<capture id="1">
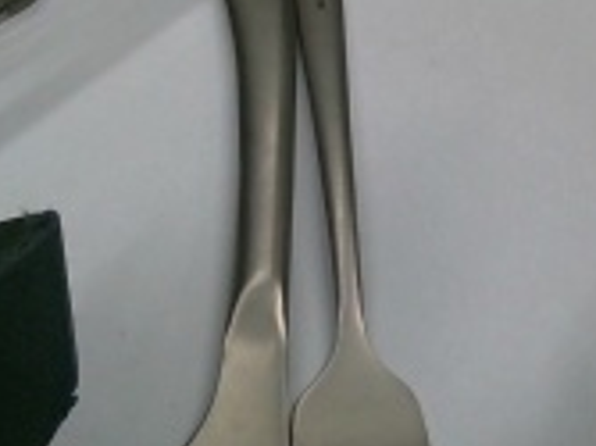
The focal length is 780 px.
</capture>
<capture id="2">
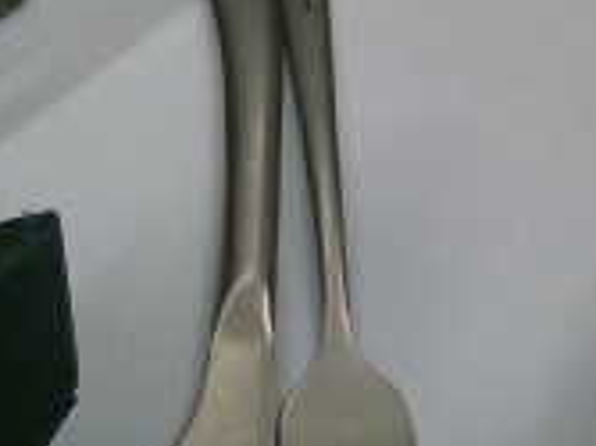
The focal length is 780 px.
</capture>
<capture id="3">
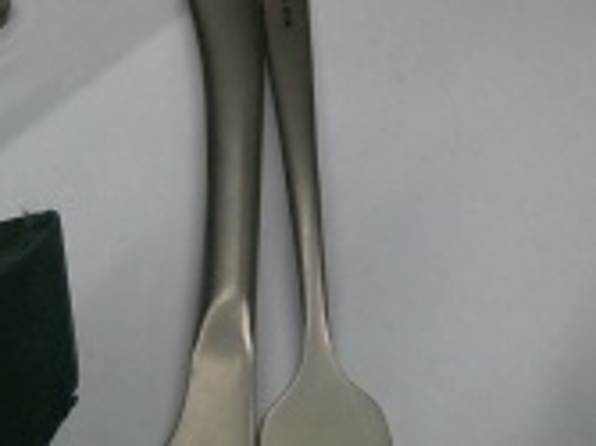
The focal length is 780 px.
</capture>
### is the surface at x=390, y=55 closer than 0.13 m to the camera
no

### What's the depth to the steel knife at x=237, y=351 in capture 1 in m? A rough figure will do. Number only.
0.14

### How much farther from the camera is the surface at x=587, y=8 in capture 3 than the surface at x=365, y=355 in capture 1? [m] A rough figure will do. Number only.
0.07

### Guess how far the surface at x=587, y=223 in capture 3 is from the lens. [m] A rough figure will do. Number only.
0.17

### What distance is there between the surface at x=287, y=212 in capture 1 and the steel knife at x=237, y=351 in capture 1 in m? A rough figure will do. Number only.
0.03

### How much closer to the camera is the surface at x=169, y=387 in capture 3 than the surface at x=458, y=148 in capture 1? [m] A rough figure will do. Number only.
0.03

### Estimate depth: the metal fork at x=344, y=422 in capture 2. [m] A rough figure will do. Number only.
0.14

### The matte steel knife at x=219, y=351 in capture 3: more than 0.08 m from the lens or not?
yes

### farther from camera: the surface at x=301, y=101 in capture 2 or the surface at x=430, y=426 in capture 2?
surface at x=301, y=101 in capture 2

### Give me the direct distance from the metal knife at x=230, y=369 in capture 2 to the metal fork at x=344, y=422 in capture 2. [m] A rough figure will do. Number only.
0.02

